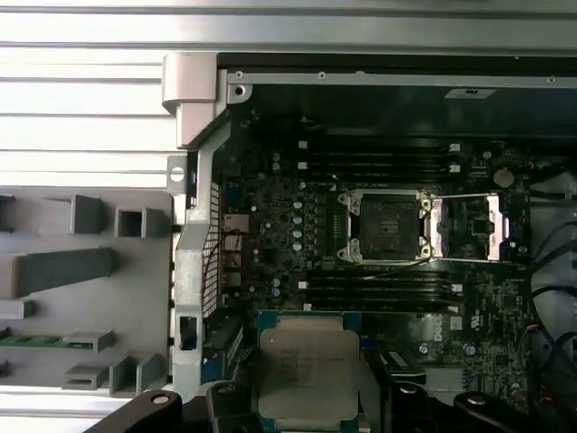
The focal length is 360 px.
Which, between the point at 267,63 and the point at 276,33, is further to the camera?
the point at 276,33

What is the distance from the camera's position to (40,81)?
0.39m

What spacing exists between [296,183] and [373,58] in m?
0.17

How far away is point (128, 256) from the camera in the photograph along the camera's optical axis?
14.88 inches

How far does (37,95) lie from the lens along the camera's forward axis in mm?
394

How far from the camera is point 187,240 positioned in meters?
0.22

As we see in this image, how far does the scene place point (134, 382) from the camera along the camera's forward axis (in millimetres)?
349

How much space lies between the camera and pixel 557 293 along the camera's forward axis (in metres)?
0.37

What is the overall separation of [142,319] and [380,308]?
24.5 cm

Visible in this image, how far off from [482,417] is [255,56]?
0.672ft

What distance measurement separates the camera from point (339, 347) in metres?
0.15

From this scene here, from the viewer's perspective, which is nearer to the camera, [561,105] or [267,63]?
[267,63]

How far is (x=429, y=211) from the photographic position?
0.35m

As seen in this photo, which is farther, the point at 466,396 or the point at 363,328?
the point at 363,328

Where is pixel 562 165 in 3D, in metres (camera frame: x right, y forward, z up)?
(0.283, 0.370, 0.053)

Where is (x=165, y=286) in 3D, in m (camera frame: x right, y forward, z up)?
(-0.129, 0.377, -0.074)

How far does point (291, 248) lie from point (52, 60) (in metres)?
0.34
